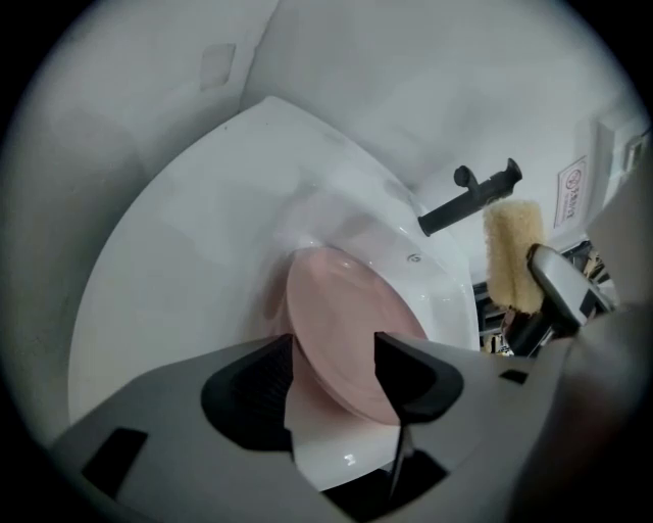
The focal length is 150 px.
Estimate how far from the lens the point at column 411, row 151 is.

22.6 cm

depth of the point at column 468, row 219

32.1 cm

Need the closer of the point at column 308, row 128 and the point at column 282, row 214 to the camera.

The point at column 282, row 214

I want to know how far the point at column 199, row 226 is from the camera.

8.7 cm

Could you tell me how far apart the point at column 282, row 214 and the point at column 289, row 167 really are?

5.4 cm

